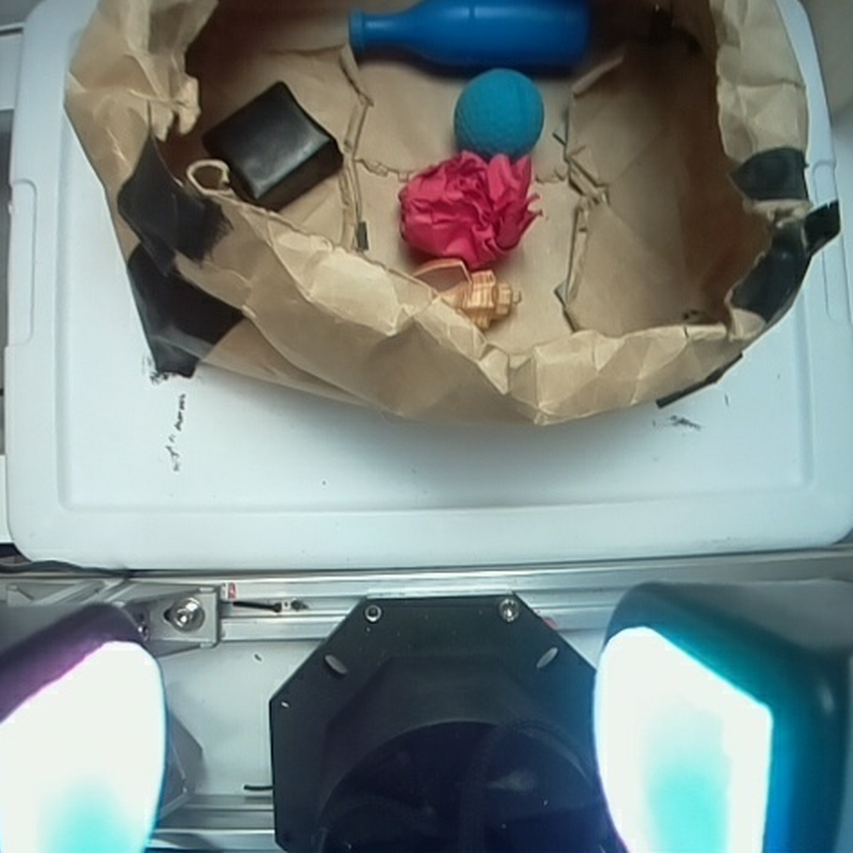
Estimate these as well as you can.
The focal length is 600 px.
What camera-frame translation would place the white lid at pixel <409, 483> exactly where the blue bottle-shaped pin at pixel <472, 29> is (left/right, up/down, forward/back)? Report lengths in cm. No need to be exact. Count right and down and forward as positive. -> +3, -20, -2
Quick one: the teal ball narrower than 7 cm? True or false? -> true
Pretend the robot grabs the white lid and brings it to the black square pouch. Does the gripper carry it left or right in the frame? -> left
